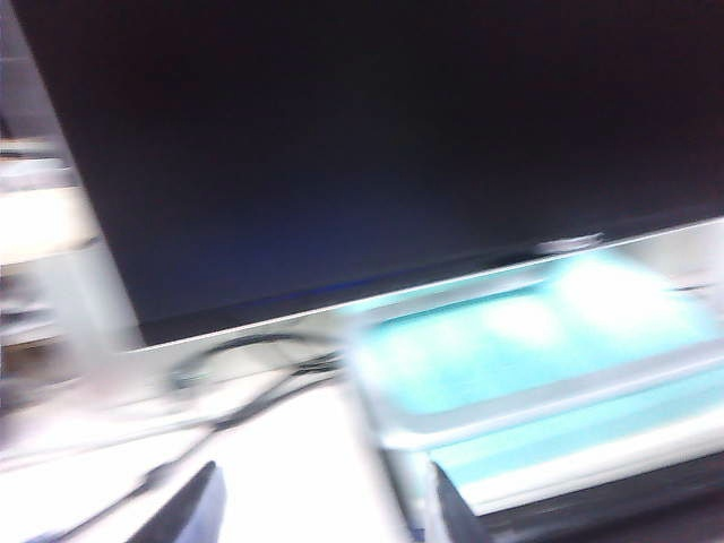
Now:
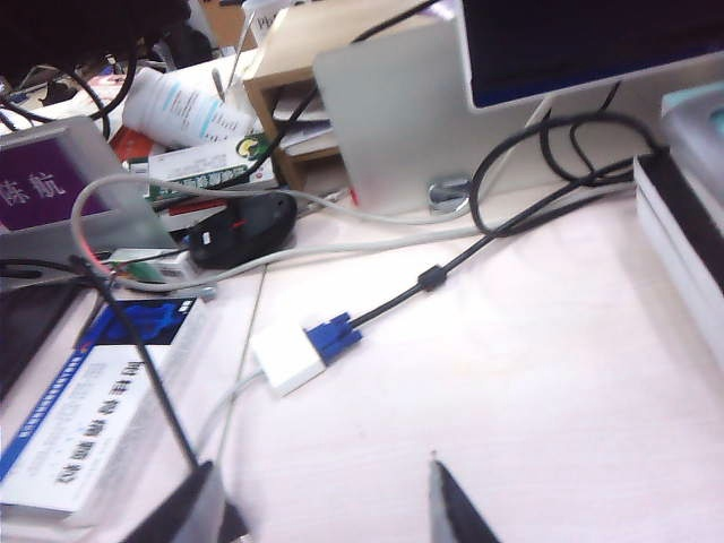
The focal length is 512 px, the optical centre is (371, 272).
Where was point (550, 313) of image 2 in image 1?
[258, 510]
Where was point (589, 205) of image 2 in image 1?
[312, 388]
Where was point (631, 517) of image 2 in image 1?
out of view
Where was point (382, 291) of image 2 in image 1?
[95, 498]
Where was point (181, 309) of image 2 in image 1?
out of view
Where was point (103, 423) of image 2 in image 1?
out of view
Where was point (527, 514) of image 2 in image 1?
out of view
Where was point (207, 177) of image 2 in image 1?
out of view
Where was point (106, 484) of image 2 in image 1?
out of view
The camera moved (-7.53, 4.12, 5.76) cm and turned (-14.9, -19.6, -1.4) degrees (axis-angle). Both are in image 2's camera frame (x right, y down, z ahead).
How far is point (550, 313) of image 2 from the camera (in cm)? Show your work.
Match in image 1: (258, 510)
Lens distortion: small
Without the rotation = (258, 510) rotated by (14.9, 19.6, 1.4) degrees = (434, 359)
Shift in x = 434 − 550 = -116 px
Pixels from centre = 434 − 371 = 63 px
Depth = (focal length × move right − pixels from centre × move ahead) ÷ shift = (512 × (-7.53) − 63 × 5.76) ÷ (-116) = (-3855.36 − 362.88) ÷ (-116) = -4218.24 ÷ (-116) = 36.4 cm
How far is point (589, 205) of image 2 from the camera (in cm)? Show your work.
Match in image 1: (312, 388)
Lens distortion: small
Without the rotation = (312, 388) rotated by (14.9, 19.6, 1.4) degrees = (489, 253)
Shift in x = 489 − 589 = -100 px
Pixels from centre = 489 − 371 = 118 px
Depth = (focal length × move right − pixels from centre × move ahead) ÷ shift = (512 × (-7.53) − 118 × 5.76) ÷ (-100) = (-3855.36 − 679.68) ÷ (-100) = -4535.04 ÷ (-100) = 45.4 cm
